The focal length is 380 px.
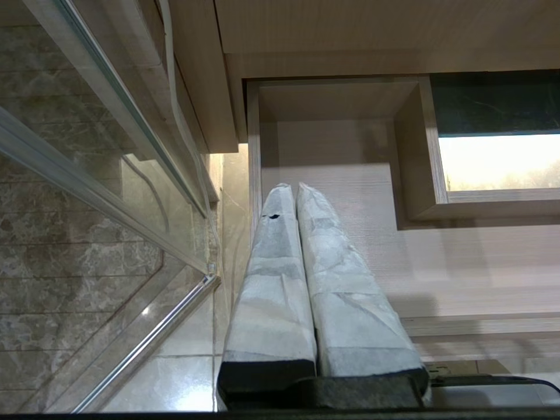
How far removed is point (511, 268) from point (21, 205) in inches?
41.80

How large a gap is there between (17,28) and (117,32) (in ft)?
0.46

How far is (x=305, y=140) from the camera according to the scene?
27.70 inches

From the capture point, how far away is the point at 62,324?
81.8 cm

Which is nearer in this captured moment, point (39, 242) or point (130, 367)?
point (130, 367)

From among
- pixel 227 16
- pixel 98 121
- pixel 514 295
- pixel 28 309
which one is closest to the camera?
pixel 98 121

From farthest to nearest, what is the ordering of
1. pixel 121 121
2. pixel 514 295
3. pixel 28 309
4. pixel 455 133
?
pixel 28 309 > pixel 455 133 > pixel 514 295 > pixel 121 121

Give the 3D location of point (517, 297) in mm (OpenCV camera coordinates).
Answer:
(396, 146, 650)

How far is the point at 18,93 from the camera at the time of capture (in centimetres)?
21.4

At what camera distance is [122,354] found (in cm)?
80.4

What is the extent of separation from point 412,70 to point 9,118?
50.7cm

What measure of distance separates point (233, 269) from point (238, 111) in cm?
41.3

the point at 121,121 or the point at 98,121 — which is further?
the point at 121,121

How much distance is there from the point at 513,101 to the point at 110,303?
0.95m

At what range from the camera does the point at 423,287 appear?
644 millimetres

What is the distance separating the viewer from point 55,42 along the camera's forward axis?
9.97 inches

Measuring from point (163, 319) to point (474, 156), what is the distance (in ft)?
2.37

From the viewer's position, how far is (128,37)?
351 mm

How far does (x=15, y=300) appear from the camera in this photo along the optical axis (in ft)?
2.71

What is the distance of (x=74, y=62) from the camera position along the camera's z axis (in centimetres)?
28.0

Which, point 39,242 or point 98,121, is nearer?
point 98,121

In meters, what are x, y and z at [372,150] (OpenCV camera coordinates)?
(0.167, -0.109, 0.703)

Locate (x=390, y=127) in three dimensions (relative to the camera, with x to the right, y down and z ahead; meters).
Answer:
(0.201, -0.152, 0.709)
